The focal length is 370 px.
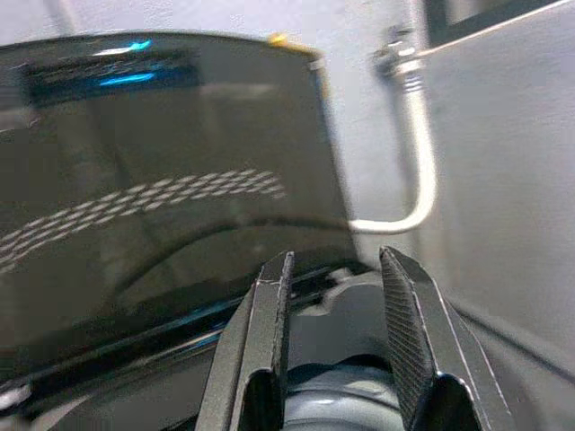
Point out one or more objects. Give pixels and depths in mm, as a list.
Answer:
- white hose (424, 158): 605 mm
- raised lid (163, 171): 367 mm

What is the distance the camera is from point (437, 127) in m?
0.73

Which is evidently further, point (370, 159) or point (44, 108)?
point (370, 159)

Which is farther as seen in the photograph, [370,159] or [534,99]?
[370,159]

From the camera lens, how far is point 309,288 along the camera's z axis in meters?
0.42

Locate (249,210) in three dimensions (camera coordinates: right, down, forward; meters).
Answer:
(-0.047, -0.005, 0.413)

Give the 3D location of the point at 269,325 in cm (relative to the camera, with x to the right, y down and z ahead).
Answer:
(-0.5, 2.3, 7.7)

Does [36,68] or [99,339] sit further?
[99,339]

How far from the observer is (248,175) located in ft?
1.33

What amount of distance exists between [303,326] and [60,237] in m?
0.27

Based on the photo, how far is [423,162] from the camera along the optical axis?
60.4cm

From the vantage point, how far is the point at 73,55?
0.31 meters

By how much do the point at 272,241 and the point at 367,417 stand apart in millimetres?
235

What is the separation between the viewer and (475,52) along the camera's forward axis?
0.63 meters

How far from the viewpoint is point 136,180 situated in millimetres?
358

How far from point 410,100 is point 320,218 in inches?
13.46

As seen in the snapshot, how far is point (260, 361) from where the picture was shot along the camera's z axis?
70mm

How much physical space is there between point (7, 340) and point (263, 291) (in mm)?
370
